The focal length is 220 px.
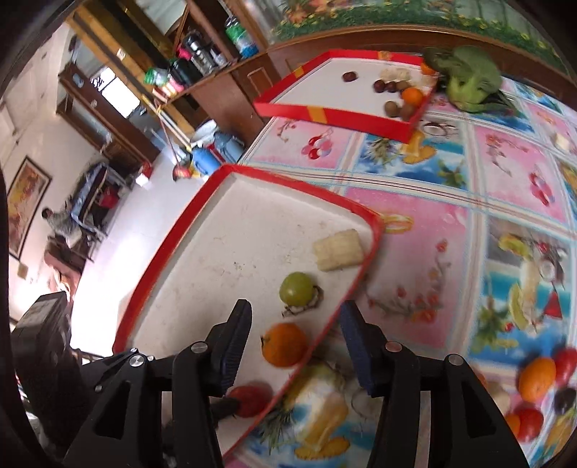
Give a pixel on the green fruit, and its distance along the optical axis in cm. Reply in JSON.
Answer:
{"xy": [296, 288], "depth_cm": 16.4}

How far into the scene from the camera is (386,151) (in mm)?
220

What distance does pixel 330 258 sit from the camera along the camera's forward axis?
0.164 meters

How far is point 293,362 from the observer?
0.140 m

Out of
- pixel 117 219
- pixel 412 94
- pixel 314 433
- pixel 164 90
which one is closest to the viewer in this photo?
pixel 314 433

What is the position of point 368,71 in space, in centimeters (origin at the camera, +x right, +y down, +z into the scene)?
(13.9, -33.3, 30.2)

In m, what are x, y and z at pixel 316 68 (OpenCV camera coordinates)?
(0.046, -0.385, 0.361)

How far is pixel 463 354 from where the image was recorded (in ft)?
0.377

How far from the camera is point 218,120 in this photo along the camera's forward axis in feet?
4.447

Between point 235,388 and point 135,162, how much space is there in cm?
400.8

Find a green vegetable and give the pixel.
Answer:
(465,79)

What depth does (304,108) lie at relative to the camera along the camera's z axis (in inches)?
10.32

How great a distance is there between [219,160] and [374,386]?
5.713 feet

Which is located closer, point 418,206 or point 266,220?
point 418,206

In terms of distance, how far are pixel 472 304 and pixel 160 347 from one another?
313 millimetres

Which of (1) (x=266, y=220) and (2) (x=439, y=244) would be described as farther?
(1) (x=266, y=220)

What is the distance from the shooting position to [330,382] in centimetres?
14.7

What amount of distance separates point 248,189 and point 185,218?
8.4 cm

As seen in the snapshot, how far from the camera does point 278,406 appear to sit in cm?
15.1
